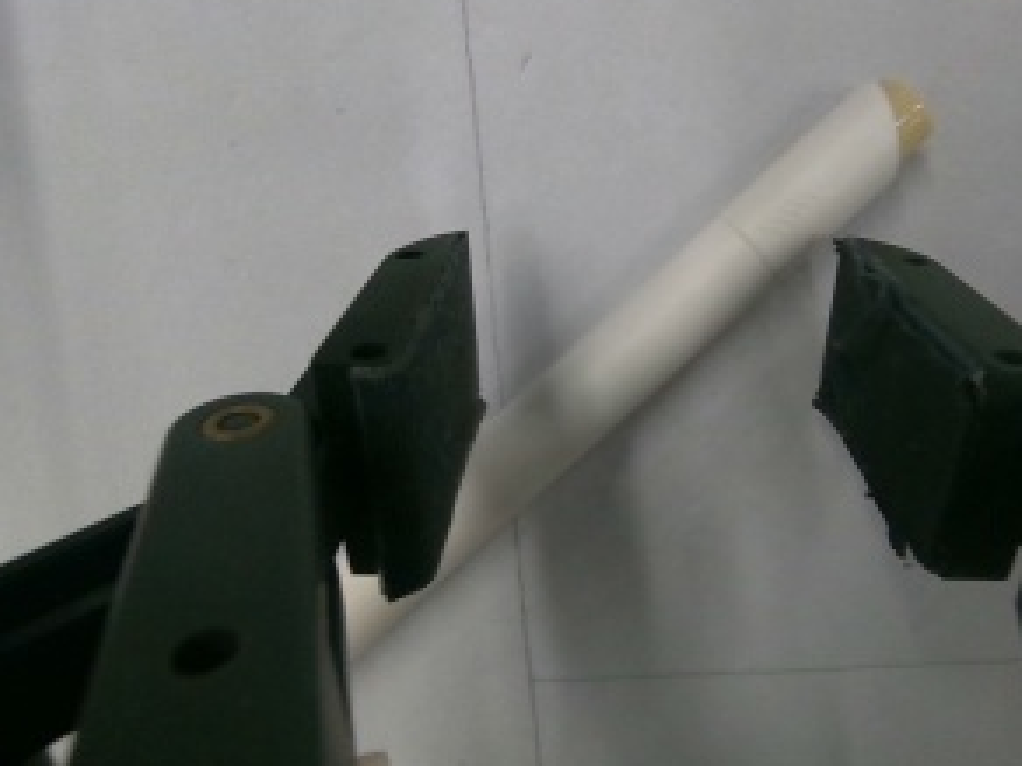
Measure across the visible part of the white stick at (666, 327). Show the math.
Actual size ≈ 1.1 cm
Opposite edges: (637, 295), (691, 354)
Size in pixels = √((691 − 637)² + (354 − 295)²) = 80 px
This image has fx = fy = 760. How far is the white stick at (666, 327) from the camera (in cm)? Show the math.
Depth = focal length × actual size / size in pixels = 760 × 1.1 / 80 = 10.5 cm
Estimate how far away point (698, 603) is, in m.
0.114
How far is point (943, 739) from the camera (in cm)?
11.0
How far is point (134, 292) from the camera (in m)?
0.121
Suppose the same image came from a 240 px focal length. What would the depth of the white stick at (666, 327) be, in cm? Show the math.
Depth = focal length × actual size / size in pixels = 240 × 1.1 / 80 = 3.3 cm
